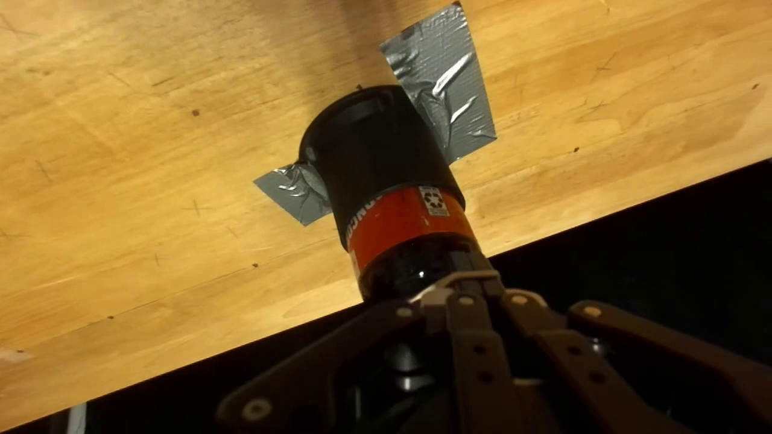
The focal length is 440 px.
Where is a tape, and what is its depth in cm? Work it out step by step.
Pixel: (449, 85)
Edge pixels: (413, 104), (480, 68)
Apparent size = sqrt((480 - 413)^2 + (104 - 68)^2) = 76 px
Physical size ≈ 4.7 cm
Distance from the camera = focal length * physical size / apparent size = 440 * 4.7 / 76 = 27.2 cm
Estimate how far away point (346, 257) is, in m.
0.420
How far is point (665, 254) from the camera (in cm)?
75.9
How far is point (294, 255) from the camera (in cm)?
39.0
